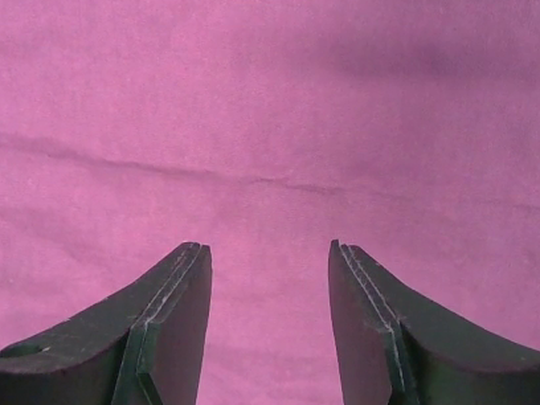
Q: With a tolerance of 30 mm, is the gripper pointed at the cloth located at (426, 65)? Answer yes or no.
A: No
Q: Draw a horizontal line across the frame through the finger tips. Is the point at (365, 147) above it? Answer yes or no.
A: Yes
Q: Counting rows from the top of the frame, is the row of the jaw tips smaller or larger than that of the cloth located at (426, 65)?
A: Larger
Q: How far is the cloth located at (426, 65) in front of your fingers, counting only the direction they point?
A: 98 mm
